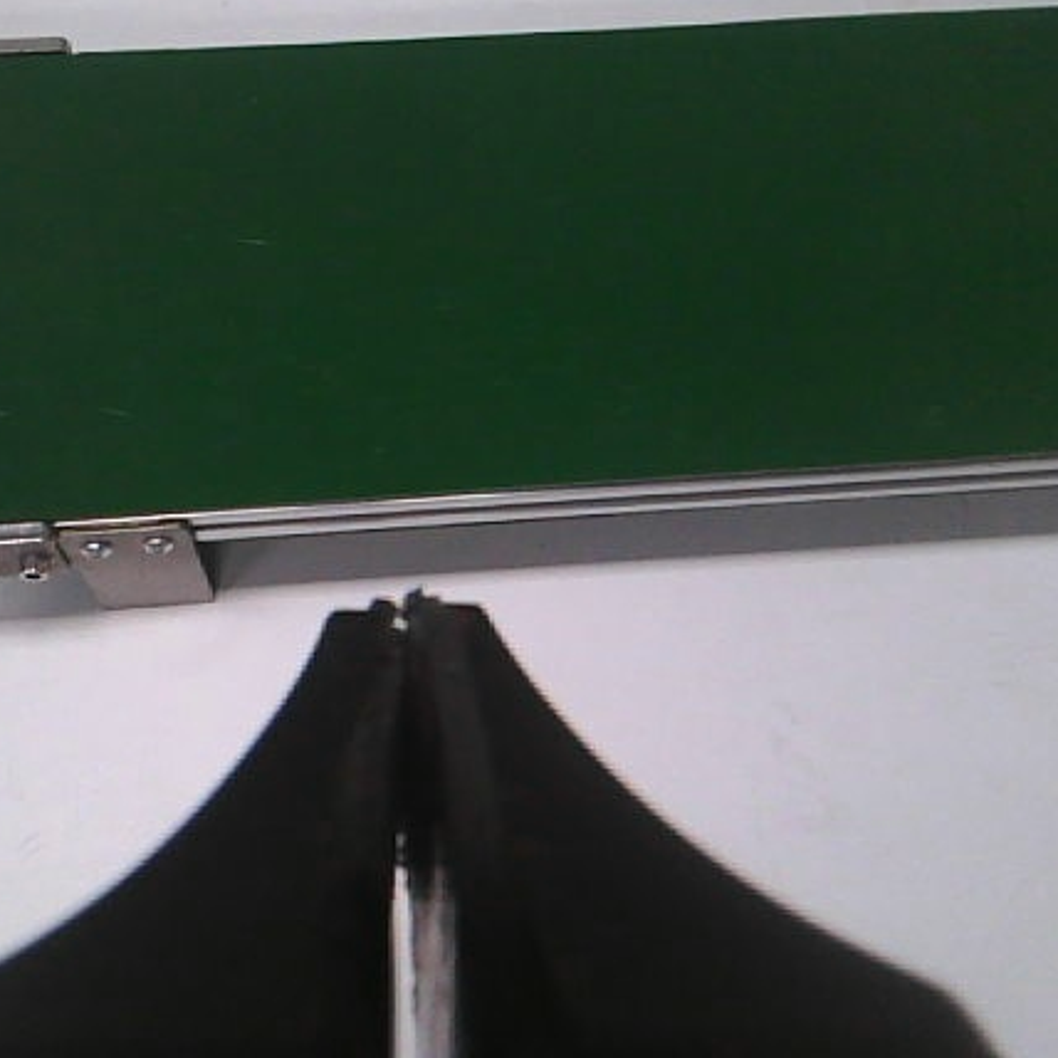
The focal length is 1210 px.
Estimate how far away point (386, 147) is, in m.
0.358
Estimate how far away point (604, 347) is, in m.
0.331
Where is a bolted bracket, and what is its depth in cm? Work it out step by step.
Location: (134, 562)
Edge pixels: (70, 563), (203, 563)
Span in the image = 203 - 70 = 133 px
True span ≈ 3.5 cm
Depth = focal length × true span / span in the image = 1210 × 3.5 / 133 = 31.8 cm
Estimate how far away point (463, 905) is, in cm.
7.8
